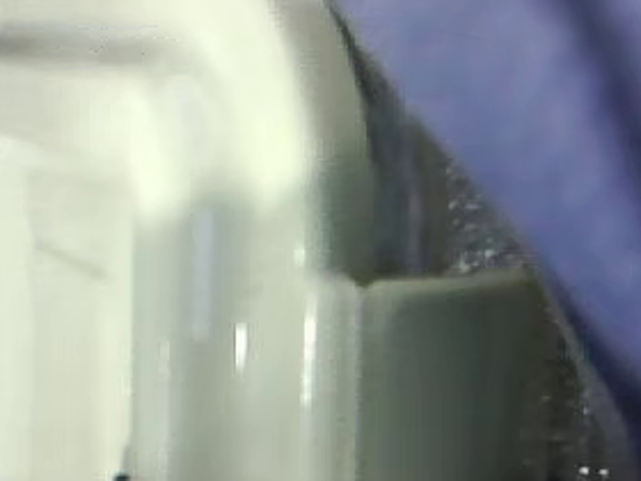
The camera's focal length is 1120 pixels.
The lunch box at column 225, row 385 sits 95mm from the camera.
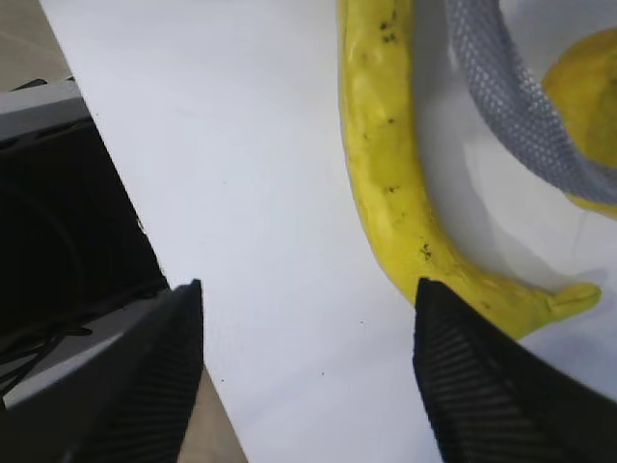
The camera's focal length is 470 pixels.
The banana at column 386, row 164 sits 203mm from the camera.
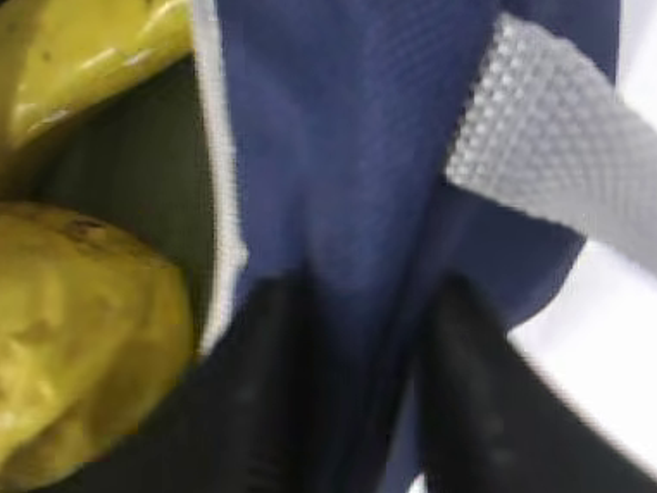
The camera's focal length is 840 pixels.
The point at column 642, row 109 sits 246mm from the camera.
